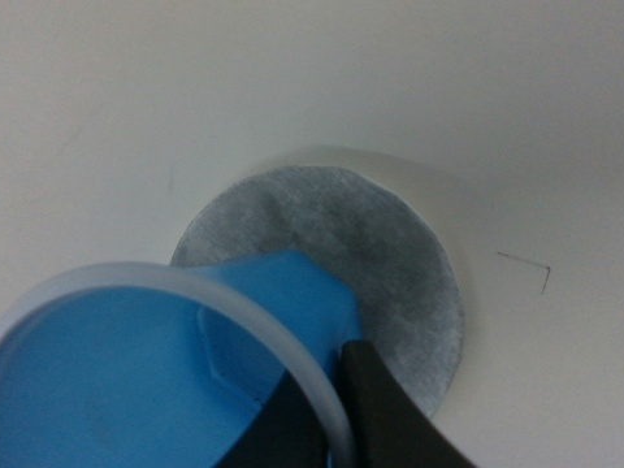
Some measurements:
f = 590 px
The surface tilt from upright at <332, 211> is 87 degrees.
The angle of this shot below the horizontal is 79 degrees.
